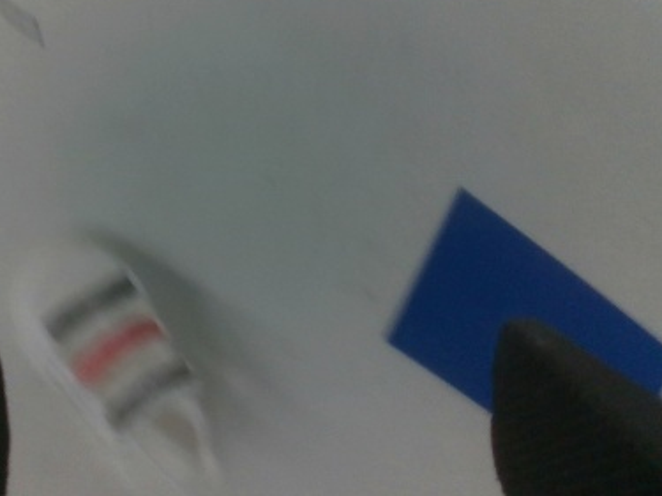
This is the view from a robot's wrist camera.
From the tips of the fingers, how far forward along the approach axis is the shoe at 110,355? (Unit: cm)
17.6 cm

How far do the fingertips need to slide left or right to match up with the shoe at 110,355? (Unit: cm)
5.0 cm left

